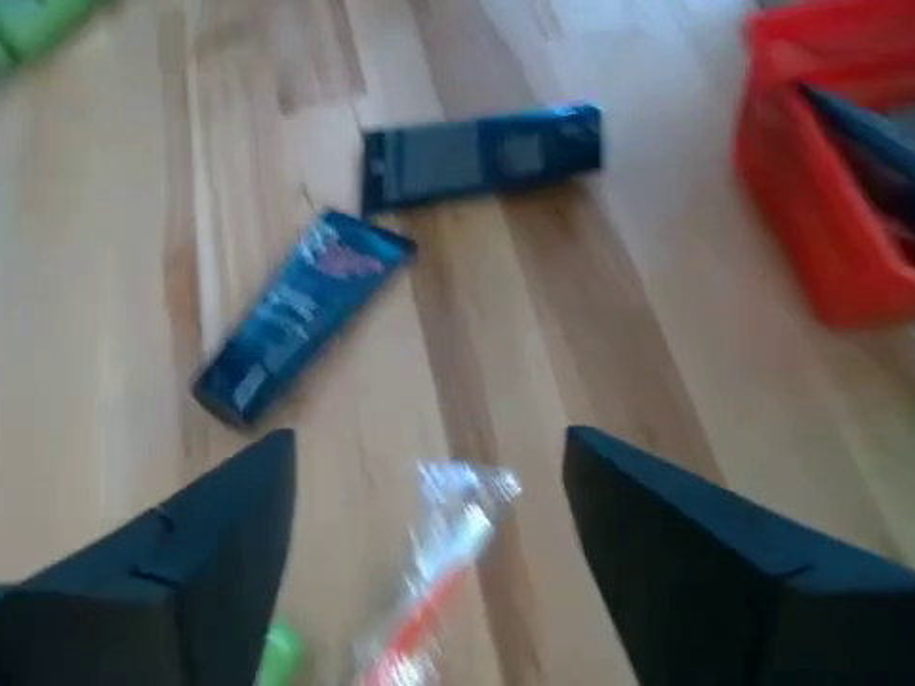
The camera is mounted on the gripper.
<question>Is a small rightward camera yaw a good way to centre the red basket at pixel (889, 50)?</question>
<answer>Yes</answer>
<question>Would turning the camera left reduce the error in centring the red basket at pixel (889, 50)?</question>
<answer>No</answer>
